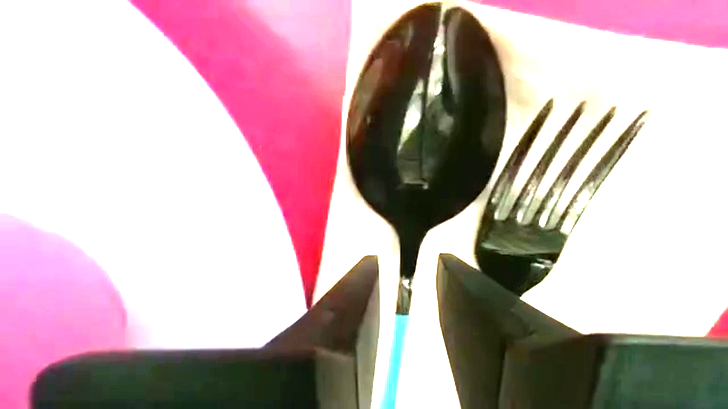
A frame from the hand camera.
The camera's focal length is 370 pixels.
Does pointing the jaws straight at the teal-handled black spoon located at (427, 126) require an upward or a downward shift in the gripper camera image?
up
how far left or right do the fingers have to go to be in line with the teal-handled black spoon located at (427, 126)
right 0.2 inches
